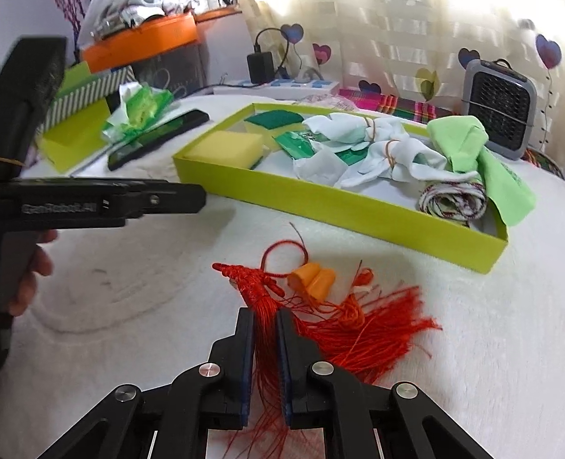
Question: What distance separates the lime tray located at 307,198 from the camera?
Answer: 18.8 centimeters.

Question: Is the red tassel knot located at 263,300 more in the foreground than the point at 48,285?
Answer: Yes.

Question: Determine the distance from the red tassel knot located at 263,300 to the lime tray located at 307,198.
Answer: 8.9 centimeters.

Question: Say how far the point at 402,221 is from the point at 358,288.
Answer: 5.1 centimeters.

